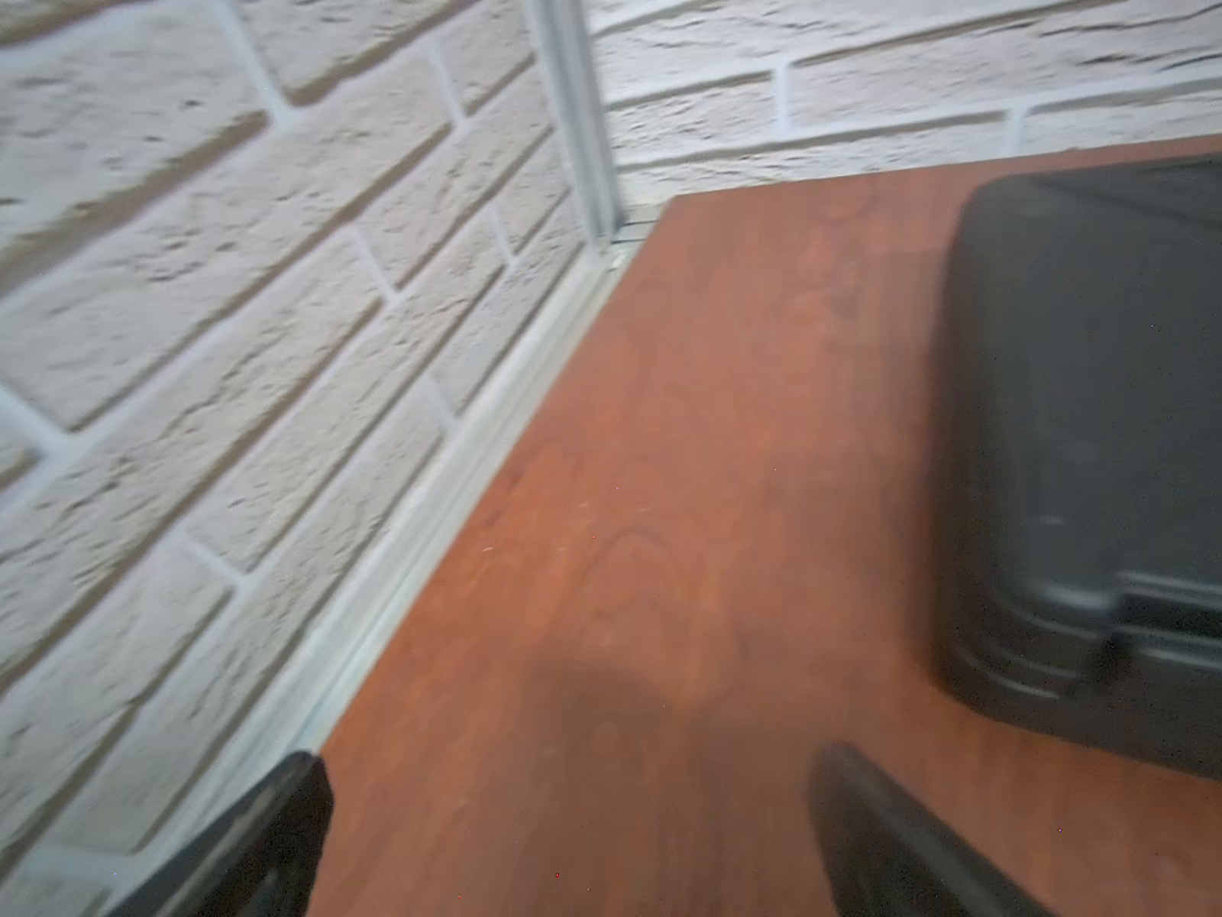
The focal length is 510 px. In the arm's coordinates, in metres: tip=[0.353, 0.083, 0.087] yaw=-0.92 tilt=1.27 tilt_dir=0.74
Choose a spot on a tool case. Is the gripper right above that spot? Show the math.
Tool case: at (1139, 445)
Going straight down, the gripper lands at: (656, 856)
Error right in the image ≈ 0.131 m
Error up in the image ≈ 0.055 m
Image right, in the arm's axes = (cos(yaw), sin(yaw)) = (cos(-0.92), sin(-0.92)) = (0.606, -0.796)
Image up, in the arm's axes = (-sin(yaw), cos(yaw)) = (0.796, 0.606)
Move = error right × image right + error up × image up = 0.131 × (0.606, -0.796) + 0.055 × (0.796, 0.606) = (0.123, -0.071) m
Goal = tip + move = (0.353, 0.083) + (0.123, -0.071) = (0.476, 0.012) m
Distance to move = √(0.123² + (-0.071)²) = 0.142 m
Lined up (within 0.02 m)? 0.142 ≥ 0.02, so no
